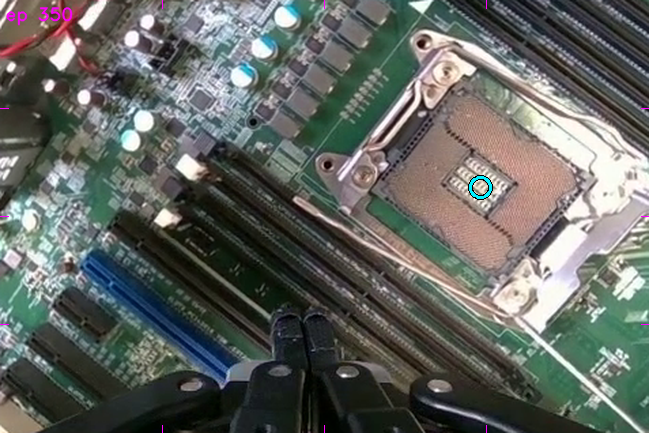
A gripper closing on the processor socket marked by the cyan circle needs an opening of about 0.059 m.
